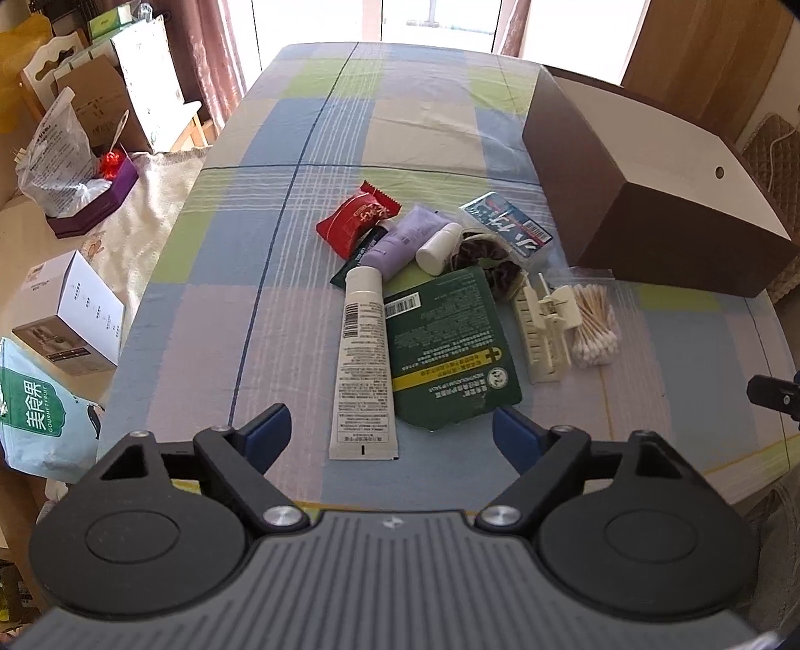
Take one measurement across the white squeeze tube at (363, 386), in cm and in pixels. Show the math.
Physical size ≈ 14.3 cm
Opposite edges: (363, 266), (363, 460)
Apparent size = 460 - 266 = 194 px
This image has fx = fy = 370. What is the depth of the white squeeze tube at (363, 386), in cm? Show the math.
Depth = focal length × physical size / apparent size = 370 × 14.3 / 194 = 27.3 cm
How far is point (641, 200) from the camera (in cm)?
24.1
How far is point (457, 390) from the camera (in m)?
0.248
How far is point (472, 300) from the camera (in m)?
0.268
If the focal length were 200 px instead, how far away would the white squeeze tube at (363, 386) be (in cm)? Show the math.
Depth = focal length × physical size / apparent size = 200 × 14.3 / 194 = 14.7 cm
